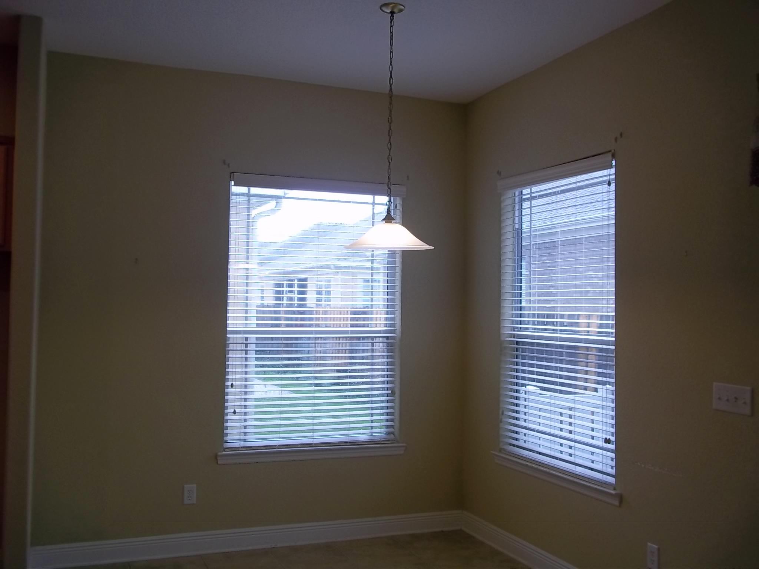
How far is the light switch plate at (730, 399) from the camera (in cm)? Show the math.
Opposite edges: (712, 399), (752, 399)
True span ≈ 17.0 cm
Span in pixels = 752 − 712 = 40 px
Focal length ≈ 790 px
Depth = focal length × true span / span in pixels = 790 × 17.0 / 40 = 335.8 cm
